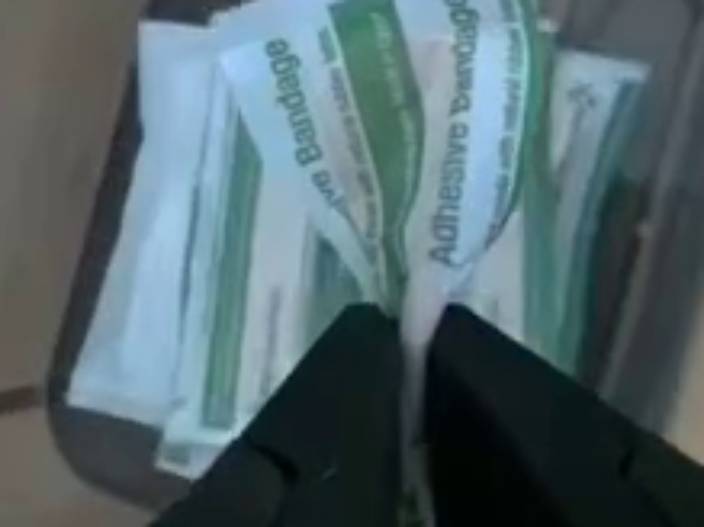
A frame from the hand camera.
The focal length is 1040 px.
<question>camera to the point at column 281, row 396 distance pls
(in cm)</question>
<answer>8.4</answer>
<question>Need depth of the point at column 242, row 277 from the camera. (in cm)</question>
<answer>21.4</answer>
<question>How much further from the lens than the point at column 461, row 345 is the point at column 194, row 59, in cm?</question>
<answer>12.1</answer>
